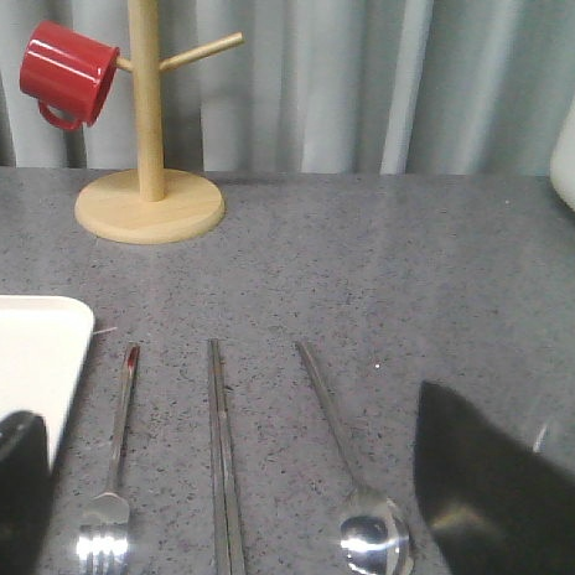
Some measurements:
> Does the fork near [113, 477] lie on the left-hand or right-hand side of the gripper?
left
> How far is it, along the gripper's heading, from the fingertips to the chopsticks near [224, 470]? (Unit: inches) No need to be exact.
8 in
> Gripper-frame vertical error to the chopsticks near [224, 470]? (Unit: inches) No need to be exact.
6 in down
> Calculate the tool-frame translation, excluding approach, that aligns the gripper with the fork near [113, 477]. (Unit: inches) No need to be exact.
3 in left, 6 in down
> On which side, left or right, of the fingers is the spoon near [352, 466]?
right
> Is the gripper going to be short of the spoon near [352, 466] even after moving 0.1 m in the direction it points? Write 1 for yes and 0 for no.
1
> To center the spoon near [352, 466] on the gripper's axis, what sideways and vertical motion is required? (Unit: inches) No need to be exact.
3 in right, 6 in down
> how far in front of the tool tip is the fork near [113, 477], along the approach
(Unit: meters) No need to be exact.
0.19 m
